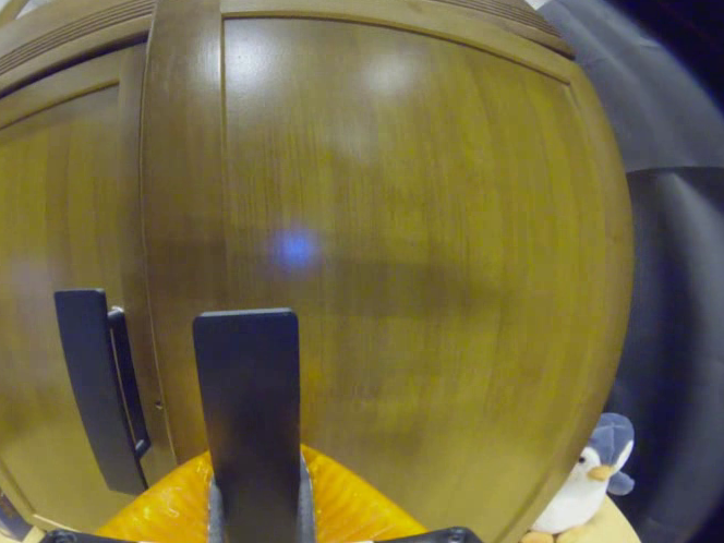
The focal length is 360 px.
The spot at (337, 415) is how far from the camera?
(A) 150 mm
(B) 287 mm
(A)

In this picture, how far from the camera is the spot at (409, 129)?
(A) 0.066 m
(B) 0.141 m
(B)

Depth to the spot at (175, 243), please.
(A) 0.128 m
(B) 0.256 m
(A)

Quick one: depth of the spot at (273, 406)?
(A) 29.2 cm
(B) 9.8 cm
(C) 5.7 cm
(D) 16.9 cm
(B)

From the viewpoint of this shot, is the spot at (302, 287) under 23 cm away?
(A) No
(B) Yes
(B)

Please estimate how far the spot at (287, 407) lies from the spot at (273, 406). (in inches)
0.2 in

